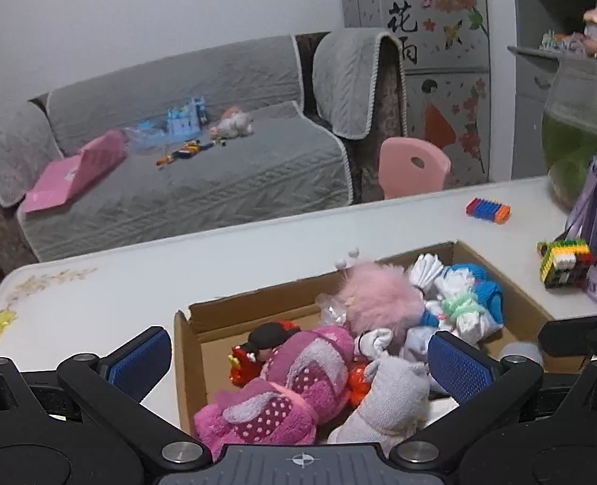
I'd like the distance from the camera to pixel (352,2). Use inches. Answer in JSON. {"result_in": 58.2}
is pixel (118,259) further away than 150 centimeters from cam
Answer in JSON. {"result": false}
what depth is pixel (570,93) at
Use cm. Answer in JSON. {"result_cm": 47.3}
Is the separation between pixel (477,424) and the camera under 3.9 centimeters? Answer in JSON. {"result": false}
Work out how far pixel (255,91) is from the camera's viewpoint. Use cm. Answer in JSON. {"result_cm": 159.2}
